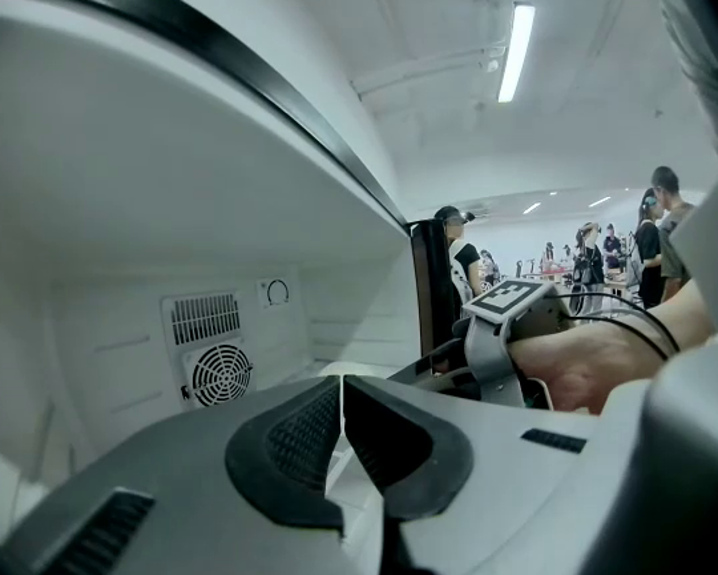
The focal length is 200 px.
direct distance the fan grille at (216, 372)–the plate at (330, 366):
0.190 meters
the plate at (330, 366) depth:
0.339 meters
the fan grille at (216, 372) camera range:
0.194 meters
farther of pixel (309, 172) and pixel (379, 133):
Pixel (379, 133)
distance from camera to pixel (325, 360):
0.349 meters
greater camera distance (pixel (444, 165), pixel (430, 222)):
Pixel (444, 165)
